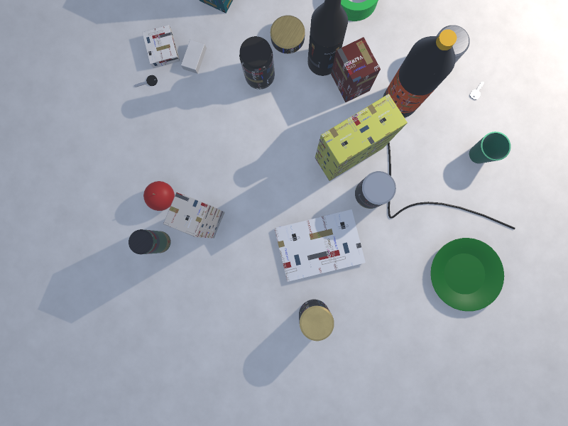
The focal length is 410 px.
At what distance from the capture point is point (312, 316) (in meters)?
0.869

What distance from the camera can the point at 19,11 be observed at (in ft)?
3.443

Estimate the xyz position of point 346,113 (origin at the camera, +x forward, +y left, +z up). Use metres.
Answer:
(1.012, -0.156, 0.247)

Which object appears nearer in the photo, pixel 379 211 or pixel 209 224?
pixel 209 224

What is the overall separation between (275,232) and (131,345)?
1.442ft

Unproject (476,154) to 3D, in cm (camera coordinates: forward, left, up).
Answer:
(94.9, -44.8, 13.6)

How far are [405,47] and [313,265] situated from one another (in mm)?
590

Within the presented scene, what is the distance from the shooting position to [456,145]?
1001 mm

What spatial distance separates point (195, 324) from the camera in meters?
0.981

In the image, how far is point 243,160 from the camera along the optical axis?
1.009m

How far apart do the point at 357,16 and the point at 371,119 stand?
374 millimetres

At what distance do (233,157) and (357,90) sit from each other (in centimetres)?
33.6

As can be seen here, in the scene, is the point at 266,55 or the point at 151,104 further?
the point at 151,104

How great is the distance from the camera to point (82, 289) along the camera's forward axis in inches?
39.08

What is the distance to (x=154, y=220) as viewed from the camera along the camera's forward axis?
1.002 metres

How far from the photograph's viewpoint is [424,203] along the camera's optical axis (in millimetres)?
987

